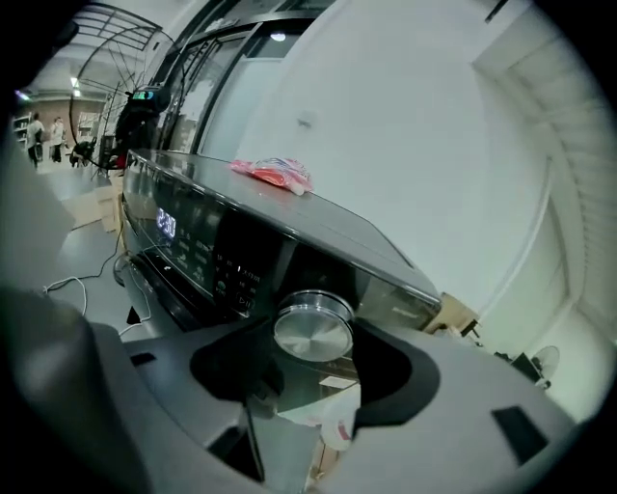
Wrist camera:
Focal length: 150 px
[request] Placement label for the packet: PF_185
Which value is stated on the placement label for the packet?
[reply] PF_185
[request] I'm trying to tell which is farther from the camera, the surface at (241,144) or the silver dial at (313,329). Reply in plain English.
[reply] The more distant is the surface at (241,144).
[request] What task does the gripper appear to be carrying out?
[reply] Gripping or turning an appliance knob
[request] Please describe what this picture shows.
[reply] A fisheye view shows a gripper with dark fingertips around a round metallic knob on a dark appliance, with a red and white packet on top, in a bright room with white walls.
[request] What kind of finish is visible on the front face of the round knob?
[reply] A shiny, brushed-metal finish
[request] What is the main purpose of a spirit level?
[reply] Checking whether a surface is level or plumb
